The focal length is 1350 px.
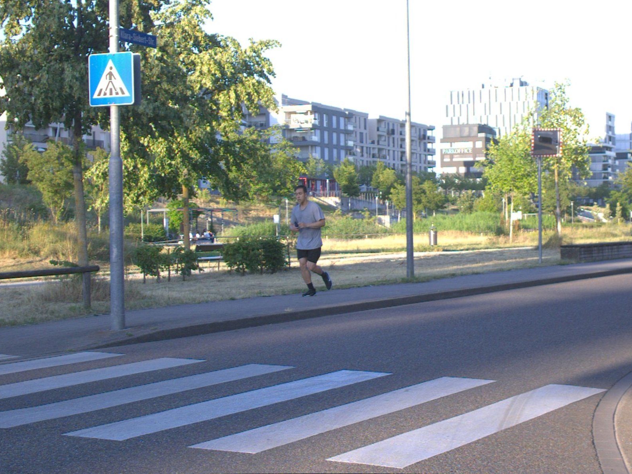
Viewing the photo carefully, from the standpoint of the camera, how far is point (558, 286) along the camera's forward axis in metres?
26.0

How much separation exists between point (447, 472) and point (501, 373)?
4.75m

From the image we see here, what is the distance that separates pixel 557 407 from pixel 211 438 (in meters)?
2.98

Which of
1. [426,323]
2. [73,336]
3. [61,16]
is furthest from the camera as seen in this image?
[61,16]

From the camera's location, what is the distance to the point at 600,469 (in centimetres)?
819

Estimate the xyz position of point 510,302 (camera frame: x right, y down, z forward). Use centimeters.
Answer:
(310, 105, 2161)

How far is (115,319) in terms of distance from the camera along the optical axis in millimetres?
17120

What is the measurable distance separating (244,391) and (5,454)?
9.98 ft

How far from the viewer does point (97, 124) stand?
19.7m

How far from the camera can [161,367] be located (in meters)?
12.9

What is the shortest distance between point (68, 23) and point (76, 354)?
6332 millimetres

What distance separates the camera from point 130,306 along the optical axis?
1877cm

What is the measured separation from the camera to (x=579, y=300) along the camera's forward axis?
22.6 metres

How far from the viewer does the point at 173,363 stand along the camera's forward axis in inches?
520

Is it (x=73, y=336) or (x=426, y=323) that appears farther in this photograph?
(x=426, y=323)

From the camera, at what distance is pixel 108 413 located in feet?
33.6

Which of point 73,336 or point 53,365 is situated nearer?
point 53,365

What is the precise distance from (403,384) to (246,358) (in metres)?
2.32

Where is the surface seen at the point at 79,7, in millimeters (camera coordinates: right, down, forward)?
(-3297, -3184, 18905)

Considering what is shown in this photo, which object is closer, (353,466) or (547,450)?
(353,466)

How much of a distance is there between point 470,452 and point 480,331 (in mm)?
8142

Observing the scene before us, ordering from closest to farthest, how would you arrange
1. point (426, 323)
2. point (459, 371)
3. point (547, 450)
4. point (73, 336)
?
point (547, 450) < point (459, 371) < point (73, 336) < point (426, 323)

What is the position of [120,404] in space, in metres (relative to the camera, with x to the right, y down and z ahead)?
(-1.55, 1.32, 10.74)
